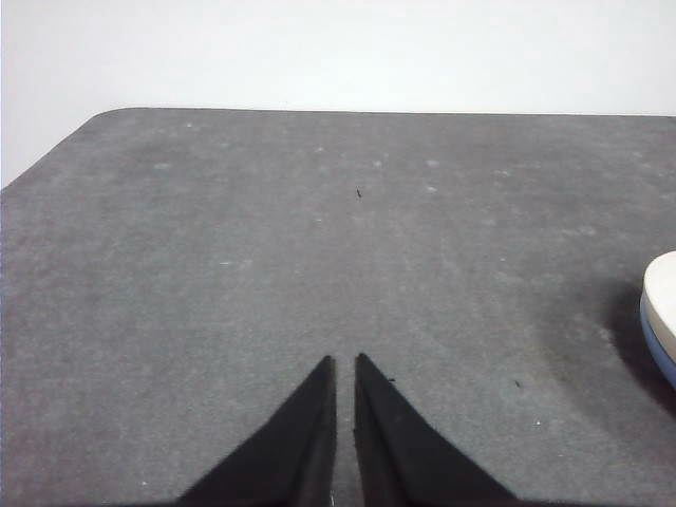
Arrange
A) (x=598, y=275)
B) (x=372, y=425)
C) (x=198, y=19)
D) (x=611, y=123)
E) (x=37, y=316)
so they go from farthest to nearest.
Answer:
(x=611, y=123) → (x=198, y=19) → (x=598, y=275) → (x=37, y=316) → (x=372, y=425)

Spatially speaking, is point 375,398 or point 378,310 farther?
point 378,310

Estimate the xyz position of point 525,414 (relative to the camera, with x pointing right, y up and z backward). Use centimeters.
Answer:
(9.7, -8.7, -26.0)

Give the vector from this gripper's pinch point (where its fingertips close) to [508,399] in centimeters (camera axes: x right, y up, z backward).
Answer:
(9.0, -5.2, -14.5)

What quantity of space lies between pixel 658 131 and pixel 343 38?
0.465 metres

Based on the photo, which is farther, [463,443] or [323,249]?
[323,249]

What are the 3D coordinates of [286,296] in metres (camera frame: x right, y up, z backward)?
(-0.042, -0.030, -0.341)

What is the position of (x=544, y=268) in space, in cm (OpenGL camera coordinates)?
(15.7, -1.2, -38.1)

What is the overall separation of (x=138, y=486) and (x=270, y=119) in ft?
1.788

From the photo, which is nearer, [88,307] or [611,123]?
[88,307]

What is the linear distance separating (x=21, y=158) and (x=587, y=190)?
784 mm

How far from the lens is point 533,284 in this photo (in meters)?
0.362

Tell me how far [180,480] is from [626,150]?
630mm

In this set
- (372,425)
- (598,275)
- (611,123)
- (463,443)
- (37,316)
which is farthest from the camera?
(611,123)

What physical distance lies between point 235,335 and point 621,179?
0.462 m

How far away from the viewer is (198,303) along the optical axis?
13.04 inches

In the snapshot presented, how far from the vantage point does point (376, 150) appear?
1.933 ft

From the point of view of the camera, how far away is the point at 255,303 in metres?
0.333

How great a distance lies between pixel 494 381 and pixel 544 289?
0.109 metres

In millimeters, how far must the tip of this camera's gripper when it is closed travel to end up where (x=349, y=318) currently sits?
200

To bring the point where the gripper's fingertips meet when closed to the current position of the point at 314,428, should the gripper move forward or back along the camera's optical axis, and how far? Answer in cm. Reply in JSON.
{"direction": "back", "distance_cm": 3.7}

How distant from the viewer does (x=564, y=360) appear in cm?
29.5

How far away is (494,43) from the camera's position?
683mm

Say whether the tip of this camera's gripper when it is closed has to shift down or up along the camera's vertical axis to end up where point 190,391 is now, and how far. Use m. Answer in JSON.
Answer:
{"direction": "down", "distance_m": 0.047}

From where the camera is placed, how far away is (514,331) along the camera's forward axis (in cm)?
31.7

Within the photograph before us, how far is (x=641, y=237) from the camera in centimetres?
42.8

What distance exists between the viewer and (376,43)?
67.5 cm
